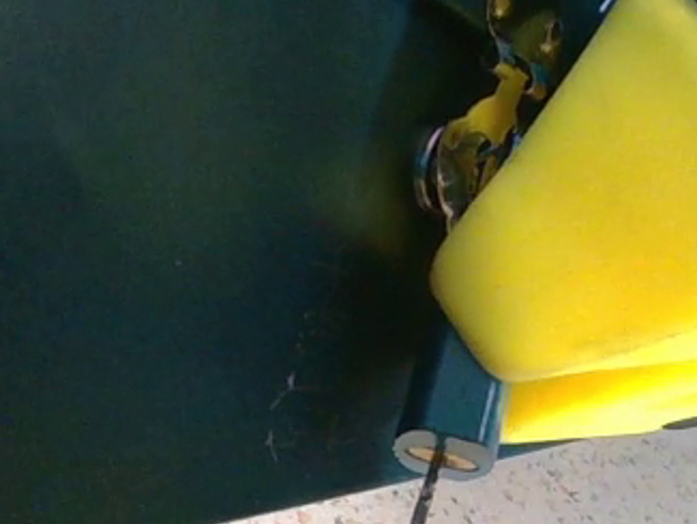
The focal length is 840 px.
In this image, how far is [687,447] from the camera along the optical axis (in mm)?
322

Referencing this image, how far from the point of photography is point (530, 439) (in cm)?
10.4

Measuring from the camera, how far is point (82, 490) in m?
0.07

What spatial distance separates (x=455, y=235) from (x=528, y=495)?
0.639 feet

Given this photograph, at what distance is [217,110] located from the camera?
7.2 cm

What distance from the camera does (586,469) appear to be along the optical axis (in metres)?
0.28

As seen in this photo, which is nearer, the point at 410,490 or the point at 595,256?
the point at 595,256

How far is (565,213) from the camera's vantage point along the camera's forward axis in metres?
0.08

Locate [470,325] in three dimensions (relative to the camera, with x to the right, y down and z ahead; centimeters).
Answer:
(1.2, 0.6, 8.1)

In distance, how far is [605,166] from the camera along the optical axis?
0.08 meters

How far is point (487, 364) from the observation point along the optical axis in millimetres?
81

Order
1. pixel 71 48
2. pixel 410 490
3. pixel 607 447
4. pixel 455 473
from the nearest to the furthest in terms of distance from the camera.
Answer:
pixel 71 48 < pixel 455 473 < pixel 410 490 < pixel 607 447

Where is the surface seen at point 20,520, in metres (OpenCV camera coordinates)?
(-0.025, 0.020, 0.063)

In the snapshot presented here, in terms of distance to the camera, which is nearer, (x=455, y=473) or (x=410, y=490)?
(x=455, y=473)

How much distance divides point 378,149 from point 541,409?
0.04 metres

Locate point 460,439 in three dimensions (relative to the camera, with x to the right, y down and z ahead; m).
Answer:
(0.011, 0.017, 0.081)

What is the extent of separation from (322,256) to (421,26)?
0.03 meters

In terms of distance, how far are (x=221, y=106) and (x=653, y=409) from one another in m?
0.07

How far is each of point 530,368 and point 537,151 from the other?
20 millimetres

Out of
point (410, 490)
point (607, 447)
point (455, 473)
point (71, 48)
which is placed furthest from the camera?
point (607, 447)

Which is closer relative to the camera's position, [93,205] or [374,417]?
[93,205]

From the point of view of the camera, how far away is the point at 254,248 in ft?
0.26
